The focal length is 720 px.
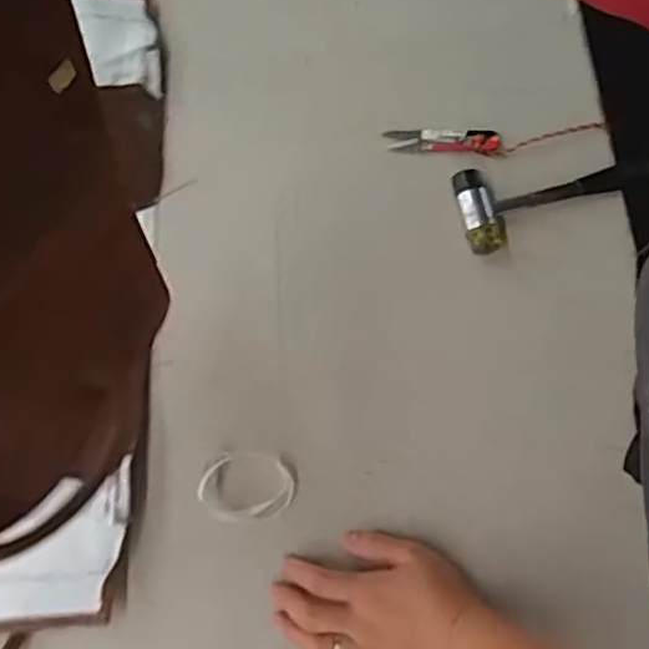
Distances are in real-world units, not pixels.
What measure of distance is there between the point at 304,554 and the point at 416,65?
42.2cm

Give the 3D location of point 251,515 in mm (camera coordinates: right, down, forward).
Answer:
(-49, 137, 588)

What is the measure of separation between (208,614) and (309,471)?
0.12 m

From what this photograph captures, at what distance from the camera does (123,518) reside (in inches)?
23.11

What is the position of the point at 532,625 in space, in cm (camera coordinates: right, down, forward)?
(15.3, 20.8, 54.3)

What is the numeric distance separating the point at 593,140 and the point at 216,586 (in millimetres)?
468

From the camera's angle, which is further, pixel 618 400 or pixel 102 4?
pixel 102 4

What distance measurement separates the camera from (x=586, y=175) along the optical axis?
0.60m

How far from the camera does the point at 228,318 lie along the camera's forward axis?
2.029 ft

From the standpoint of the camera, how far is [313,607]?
54.8 centimetres

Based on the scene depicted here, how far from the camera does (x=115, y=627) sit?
1.906 ft

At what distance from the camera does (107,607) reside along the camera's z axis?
1.898 feet

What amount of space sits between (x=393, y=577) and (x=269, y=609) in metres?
0.10

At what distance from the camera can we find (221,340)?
24.23 inches

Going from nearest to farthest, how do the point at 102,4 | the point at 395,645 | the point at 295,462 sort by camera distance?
the point at 395,645
the point at 295,462
the point at 102,4

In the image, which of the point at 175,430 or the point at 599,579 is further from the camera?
the point at 175,430

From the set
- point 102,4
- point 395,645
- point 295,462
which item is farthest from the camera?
point 102,4

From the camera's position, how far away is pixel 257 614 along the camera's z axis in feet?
1.92

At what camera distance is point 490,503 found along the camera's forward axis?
22.48 inches

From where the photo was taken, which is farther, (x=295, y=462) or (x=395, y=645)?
(x=295, y=462)

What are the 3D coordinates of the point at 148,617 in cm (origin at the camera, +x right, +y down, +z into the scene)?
(-11.9, 20.2, 58.4)

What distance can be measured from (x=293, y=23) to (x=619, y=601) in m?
0.55

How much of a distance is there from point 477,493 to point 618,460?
110mm
